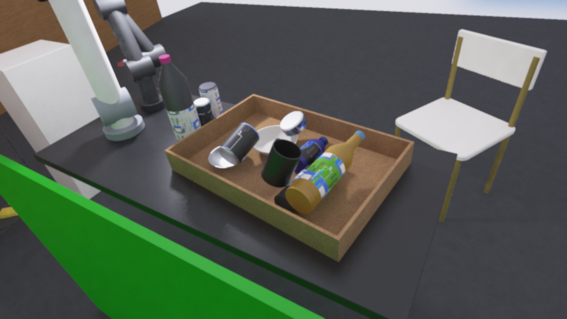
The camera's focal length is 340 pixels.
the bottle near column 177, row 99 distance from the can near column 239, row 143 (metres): 0.238
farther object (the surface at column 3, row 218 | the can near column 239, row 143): surface at column 3, row 218
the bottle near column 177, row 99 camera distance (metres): 0.998
